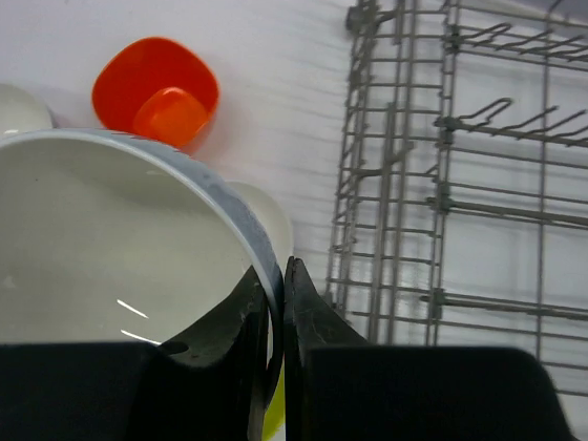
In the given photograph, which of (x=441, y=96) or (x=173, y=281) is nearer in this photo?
(x=173, y=281)

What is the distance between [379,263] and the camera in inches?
17.04

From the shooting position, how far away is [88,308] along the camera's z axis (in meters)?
0.163

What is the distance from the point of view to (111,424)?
31mm

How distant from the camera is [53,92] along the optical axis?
17.77 inches

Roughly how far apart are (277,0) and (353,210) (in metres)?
0.265

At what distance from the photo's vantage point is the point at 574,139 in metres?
0.472

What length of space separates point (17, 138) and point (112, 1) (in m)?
0.448

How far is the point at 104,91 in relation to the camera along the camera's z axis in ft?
1.286

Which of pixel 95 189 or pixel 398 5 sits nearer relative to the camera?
pixel 95 189

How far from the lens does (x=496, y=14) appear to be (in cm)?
48.9

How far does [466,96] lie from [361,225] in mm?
197

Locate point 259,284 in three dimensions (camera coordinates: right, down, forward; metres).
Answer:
(-0.009, 0.018, 0.115)

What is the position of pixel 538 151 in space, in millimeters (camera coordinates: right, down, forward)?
(278, -78, 468)

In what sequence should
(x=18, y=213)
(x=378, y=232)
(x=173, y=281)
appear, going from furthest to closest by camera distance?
(x=378, y=232) → (x=173, y=281) → (x=18, y=213)

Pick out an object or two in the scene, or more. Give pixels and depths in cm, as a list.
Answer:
- large white bowl (82, 243): 15.6 cm

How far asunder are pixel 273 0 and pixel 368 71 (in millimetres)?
142

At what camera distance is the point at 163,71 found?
0.428m
